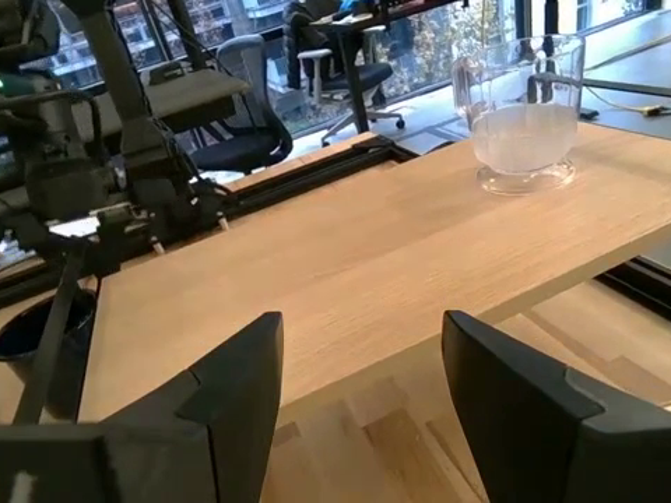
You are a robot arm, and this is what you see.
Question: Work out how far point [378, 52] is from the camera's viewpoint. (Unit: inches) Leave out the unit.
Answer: 135.8

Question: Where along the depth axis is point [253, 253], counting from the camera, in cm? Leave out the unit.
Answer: 31.8

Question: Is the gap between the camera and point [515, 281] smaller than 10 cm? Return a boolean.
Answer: false

